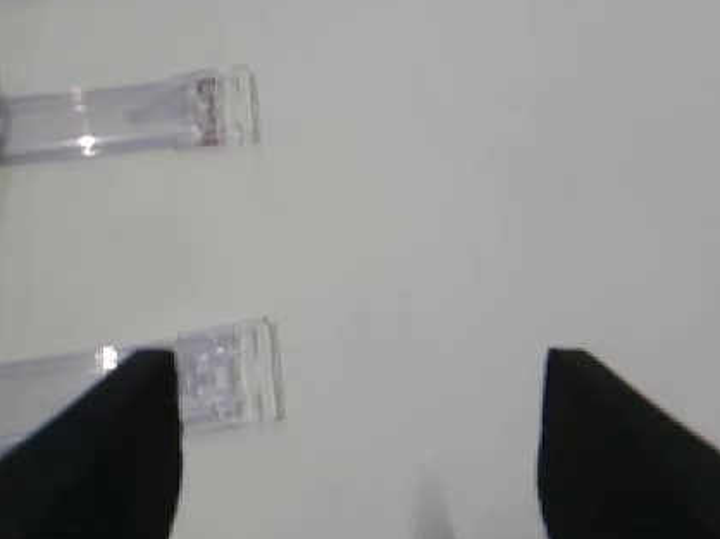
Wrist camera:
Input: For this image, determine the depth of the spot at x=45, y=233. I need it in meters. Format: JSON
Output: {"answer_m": 0.351}
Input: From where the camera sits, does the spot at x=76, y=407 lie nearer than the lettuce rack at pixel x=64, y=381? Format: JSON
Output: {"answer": true}
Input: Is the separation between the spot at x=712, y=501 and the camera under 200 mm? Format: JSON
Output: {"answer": true}
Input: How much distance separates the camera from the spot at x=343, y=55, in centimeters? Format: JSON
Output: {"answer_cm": 39.5}
